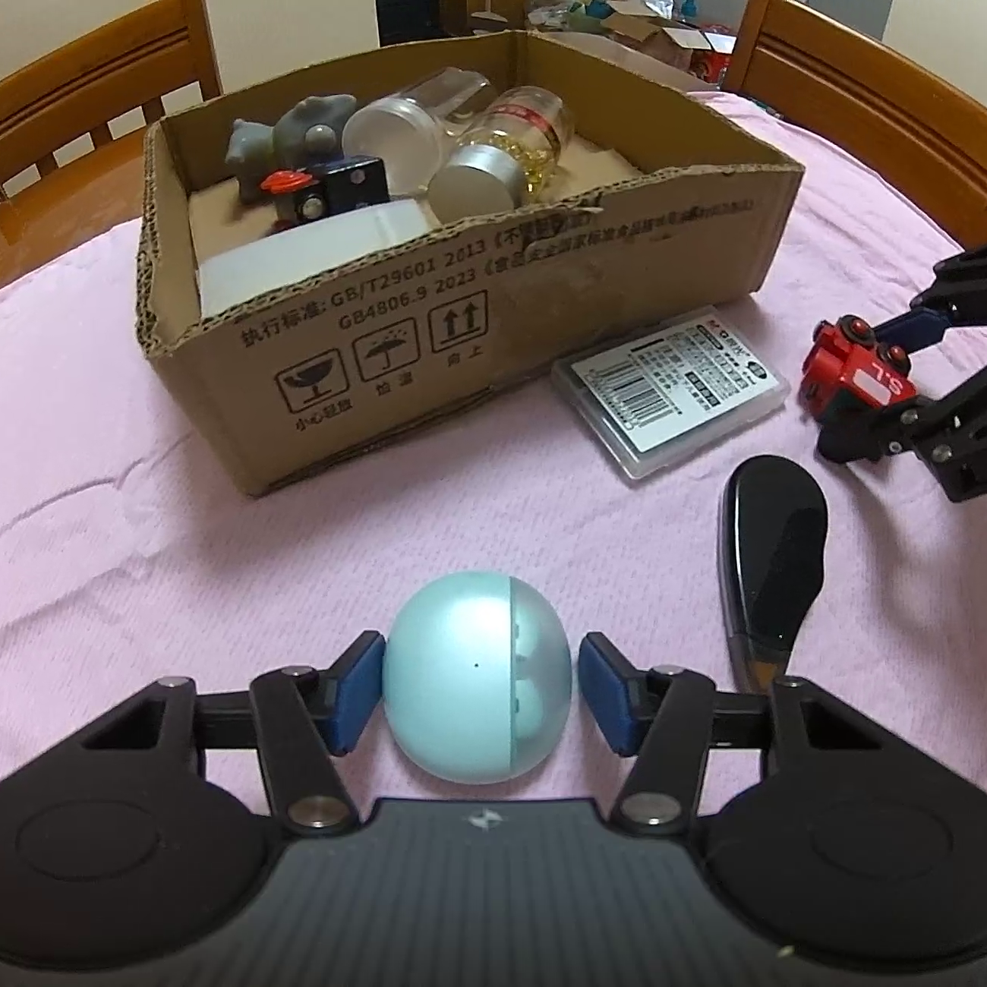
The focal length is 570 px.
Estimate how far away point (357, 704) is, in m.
0.116
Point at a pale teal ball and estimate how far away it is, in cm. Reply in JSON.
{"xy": [478, 687], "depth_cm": 12.7}
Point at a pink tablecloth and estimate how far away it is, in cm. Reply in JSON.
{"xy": [111, 517], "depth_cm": 18.2}
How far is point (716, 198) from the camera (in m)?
0.168
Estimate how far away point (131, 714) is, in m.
0.079
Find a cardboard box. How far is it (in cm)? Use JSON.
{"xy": [477, 303], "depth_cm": 16.3}
